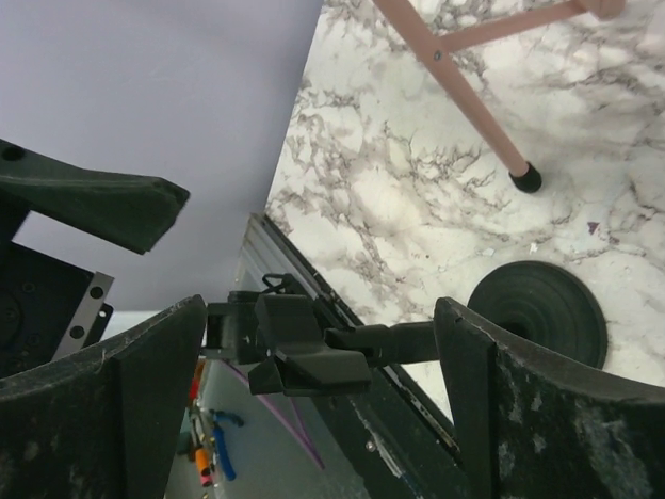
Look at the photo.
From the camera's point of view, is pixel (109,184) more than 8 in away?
no
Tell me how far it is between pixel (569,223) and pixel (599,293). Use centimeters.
The 3D distance between pixel (569,223) and pixel (599,293) comes to 5.5 cm.
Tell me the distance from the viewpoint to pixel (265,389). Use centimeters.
In camera coordinates, pixel (265,389) has a depth of 20.1 cm.
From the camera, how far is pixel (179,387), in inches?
Pixel (179,387) is at a depth of 4.9 in.
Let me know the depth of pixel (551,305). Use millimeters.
Along the camera's viewing axis, pixel (551,305) is 302 mm out.
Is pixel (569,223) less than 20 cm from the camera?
no
